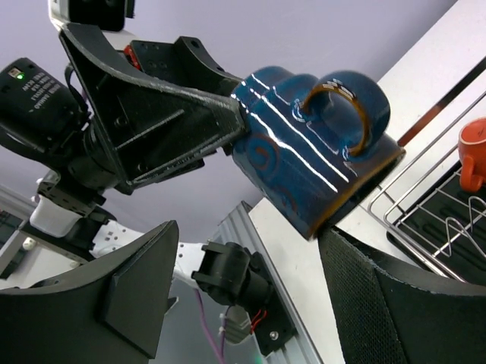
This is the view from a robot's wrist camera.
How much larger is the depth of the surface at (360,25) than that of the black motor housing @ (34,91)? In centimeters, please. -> 42.4 cm
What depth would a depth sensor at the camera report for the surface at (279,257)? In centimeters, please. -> 58.4 cm
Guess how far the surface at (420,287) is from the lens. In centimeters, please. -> 6.6 cm
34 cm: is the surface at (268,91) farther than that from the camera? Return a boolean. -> False
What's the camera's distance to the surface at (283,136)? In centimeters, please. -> 13.5 cm
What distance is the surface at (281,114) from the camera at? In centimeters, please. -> 13.6 cm
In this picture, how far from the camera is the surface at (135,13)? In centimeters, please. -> 54.0 cm
